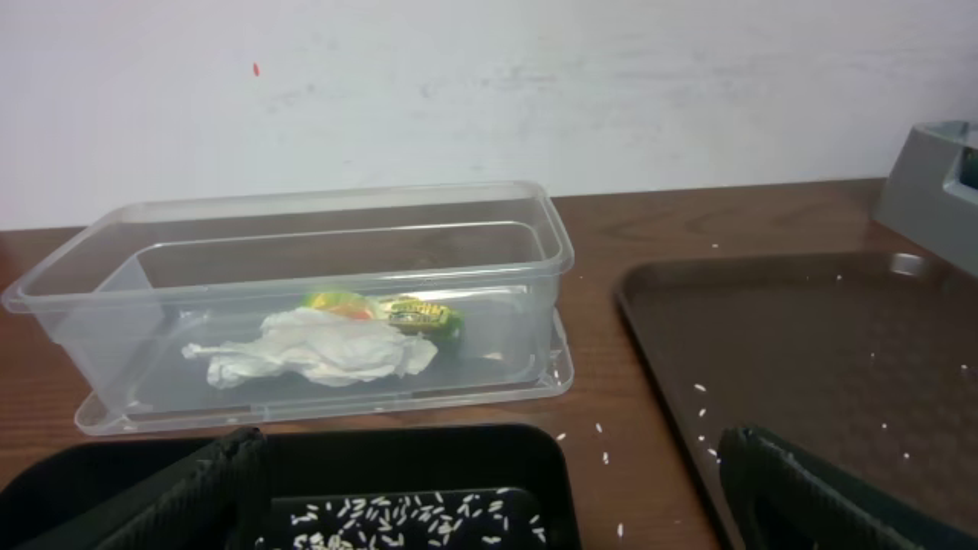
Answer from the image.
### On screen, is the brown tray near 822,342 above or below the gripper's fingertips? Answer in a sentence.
In the camera image, the brown tray near 822,342 is above the gripper's fingertips.

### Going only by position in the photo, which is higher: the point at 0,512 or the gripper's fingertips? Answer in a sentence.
The gripper's fingertips are higher in the photo.

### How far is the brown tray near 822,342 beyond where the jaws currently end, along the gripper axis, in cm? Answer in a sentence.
The fingertips would draw even with the brown tray near 822,342 after a forward move of 23.4 cm.

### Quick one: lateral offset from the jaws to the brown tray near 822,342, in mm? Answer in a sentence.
Lining my fingers up with the brown tray near 822,342 takes a sideways move of 244 mm to the right.

